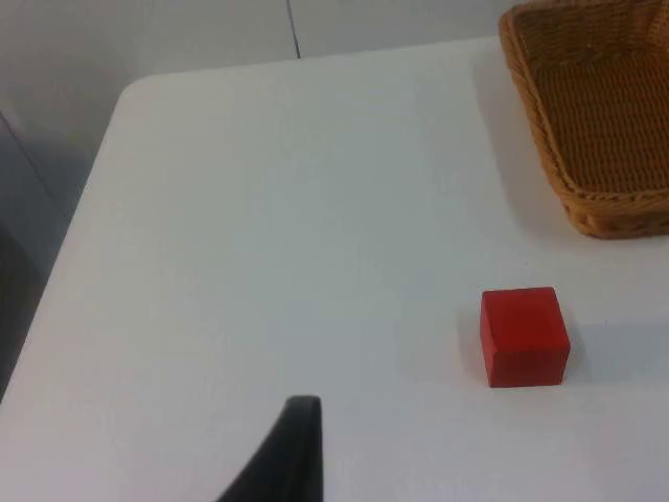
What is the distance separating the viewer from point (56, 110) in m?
0.826

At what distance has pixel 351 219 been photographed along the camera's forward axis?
0.579m

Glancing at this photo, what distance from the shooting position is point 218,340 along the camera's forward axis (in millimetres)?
508

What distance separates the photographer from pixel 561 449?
416 mm

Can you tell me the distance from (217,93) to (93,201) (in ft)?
0.648

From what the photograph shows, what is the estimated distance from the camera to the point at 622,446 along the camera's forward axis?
0.412 metres

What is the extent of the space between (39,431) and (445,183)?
15.47 inches

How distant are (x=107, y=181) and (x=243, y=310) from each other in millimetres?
241

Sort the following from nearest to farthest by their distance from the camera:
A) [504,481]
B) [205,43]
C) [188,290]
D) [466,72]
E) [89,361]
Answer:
[504,481], [89,361], [188,290], [466,72], [205,43]

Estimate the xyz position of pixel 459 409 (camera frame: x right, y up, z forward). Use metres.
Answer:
(0.083, -0.101, 0.443)

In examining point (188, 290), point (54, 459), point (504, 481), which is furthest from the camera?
point (188, 290)

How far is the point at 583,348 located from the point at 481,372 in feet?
0.247

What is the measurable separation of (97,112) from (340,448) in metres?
0.591

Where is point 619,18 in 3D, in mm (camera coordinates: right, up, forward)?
(282, 246, 651)

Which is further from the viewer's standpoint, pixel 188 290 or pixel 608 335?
pixel 188 290

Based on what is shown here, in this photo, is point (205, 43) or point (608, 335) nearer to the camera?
point (608, 335)

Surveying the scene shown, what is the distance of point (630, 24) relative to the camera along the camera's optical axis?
65.4 centimetres

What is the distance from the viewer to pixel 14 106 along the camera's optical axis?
825mm

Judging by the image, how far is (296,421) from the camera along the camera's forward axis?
105mm

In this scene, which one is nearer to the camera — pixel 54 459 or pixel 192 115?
pixel 54 459

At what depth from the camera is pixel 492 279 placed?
513 millimetres

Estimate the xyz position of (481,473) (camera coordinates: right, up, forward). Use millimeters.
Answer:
(91, -134, 412)

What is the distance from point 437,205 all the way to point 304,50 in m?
0.303
